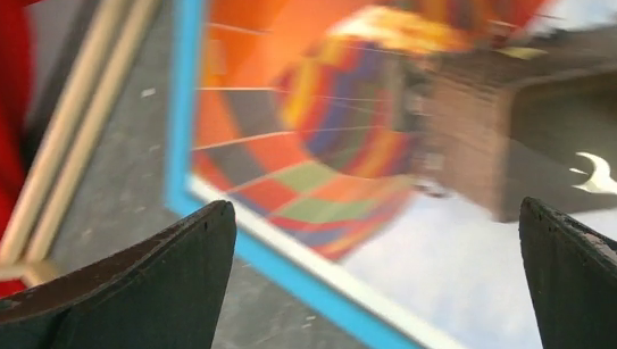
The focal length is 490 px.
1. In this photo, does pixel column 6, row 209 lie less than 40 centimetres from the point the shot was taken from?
no
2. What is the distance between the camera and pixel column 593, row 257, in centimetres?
roughly 9.2 centimetres
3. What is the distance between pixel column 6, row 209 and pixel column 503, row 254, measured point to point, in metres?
roughly 0.485 metres
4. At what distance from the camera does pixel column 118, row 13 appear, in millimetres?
roughly 473 millimetres
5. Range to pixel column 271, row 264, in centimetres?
roughly 40.3 centimetres
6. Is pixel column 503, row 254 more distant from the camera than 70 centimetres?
no
